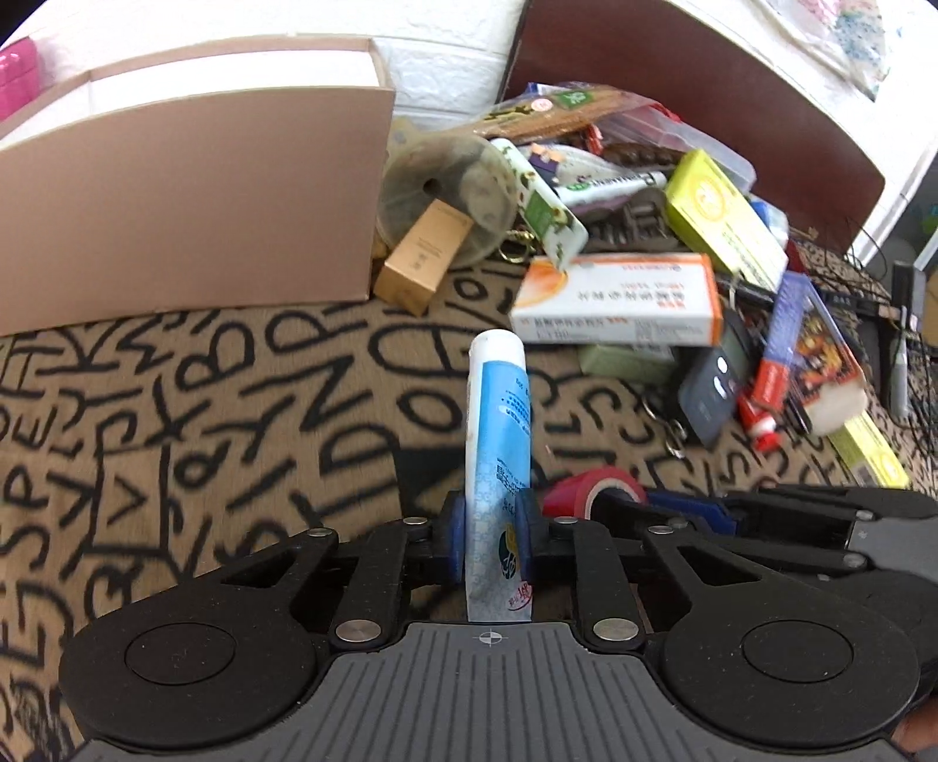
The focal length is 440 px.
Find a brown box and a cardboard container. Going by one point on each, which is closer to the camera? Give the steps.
Brown box: at (415, 268), depth ≈ 22.2 cm
Cardboard container: at (213, 173), depth ≈ 14.3 cm
Compare the depths: 14.3 < 22.2
Closer to the camera: cardboard container
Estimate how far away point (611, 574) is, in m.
0.076
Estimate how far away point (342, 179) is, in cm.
17.0
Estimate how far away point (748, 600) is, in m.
0.062
